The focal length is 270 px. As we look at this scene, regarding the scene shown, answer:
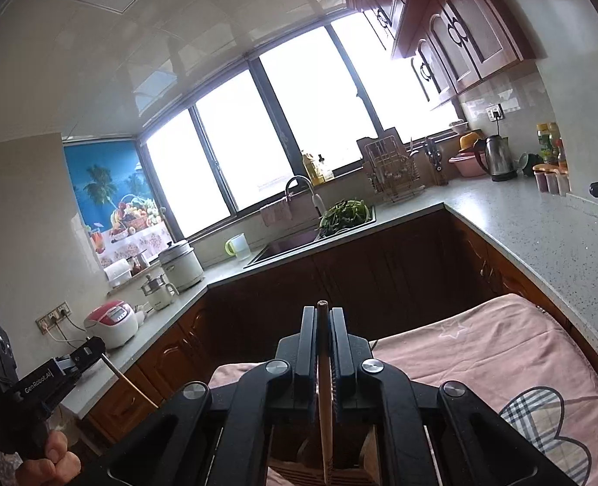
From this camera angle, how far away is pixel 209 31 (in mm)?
1229

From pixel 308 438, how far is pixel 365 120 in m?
1.930

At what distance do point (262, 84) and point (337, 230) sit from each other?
1.347 m

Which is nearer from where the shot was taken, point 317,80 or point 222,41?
point 222,41

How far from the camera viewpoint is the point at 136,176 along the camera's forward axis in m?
2.081

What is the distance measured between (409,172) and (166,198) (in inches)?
83.77

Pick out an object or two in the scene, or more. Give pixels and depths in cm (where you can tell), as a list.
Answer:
- grey speckled tabletop [552, 246]
- steel kettle [497, 159]: 97.3 cm

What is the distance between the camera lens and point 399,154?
1.433 metres

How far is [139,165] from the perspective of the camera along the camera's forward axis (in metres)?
2.156

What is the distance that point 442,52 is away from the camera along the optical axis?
84.9cm

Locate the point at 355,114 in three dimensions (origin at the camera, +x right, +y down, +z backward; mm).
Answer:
(400, -939, -1761)

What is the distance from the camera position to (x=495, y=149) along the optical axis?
0.964m

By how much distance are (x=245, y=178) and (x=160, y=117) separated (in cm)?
107.5

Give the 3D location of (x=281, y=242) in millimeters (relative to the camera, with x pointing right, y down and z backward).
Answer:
(-121, -6, -1815)

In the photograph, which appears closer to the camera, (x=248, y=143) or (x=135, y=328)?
(x=135, y=328)

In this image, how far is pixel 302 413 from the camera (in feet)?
0.219

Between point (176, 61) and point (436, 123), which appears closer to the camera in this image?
point (176, 61)

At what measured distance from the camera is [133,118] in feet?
6.004
